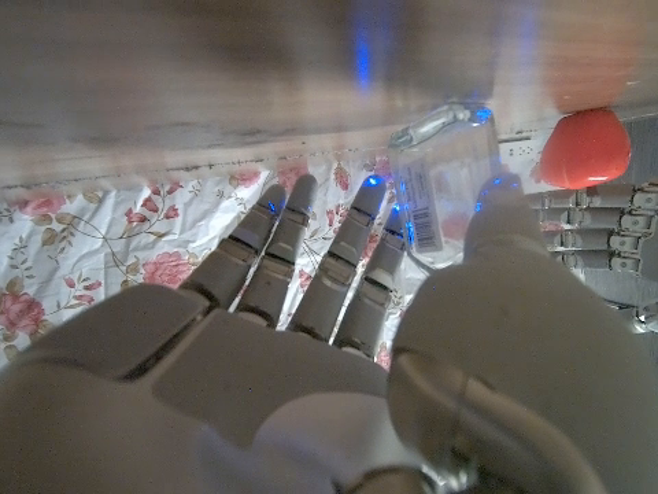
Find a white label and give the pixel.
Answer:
(422, 210)

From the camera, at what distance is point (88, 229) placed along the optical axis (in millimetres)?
454

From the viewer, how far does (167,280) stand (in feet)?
1.660

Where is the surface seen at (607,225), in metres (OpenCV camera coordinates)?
(0.279, -0.019, 0.310)

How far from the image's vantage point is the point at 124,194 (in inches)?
18.39

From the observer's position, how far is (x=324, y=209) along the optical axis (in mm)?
605

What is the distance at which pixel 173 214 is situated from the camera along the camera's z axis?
498mm

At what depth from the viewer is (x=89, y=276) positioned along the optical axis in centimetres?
46.2

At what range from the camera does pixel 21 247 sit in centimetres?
42.1

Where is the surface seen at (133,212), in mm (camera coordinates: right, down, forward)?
(-308, -50, 476)

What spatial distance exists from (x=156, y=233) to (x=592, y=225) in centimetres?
57.8

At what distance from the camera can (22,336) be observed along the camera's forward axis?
433mm
